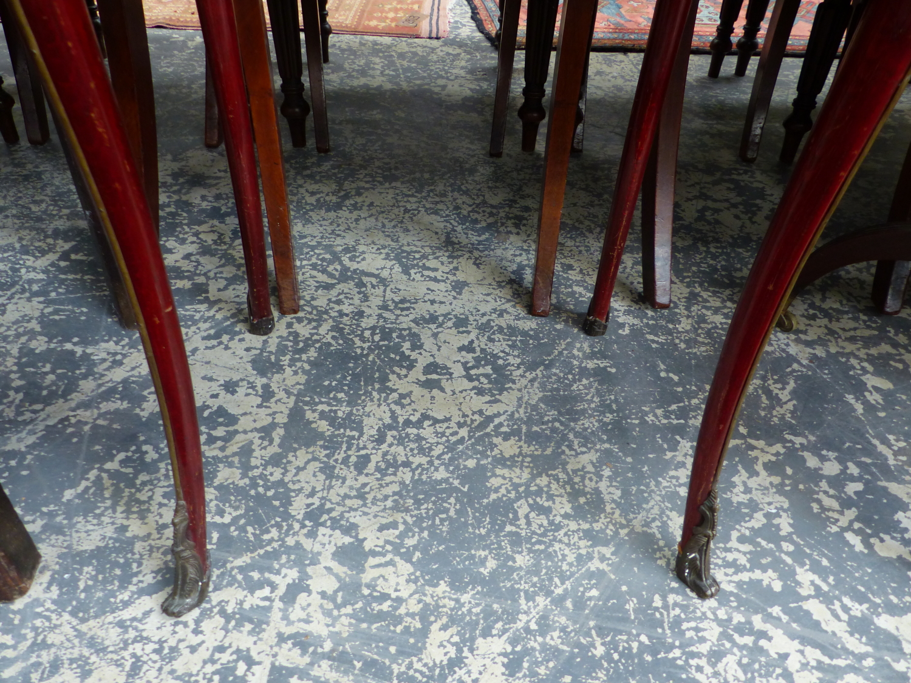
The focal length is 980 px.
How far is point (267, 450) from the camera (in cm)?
91.3
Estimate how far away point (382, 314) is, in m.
1.09
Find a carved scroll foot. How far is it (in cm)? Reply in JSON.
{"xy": [185, 569], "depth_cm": 78.2}
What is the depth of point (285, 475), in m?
0.89
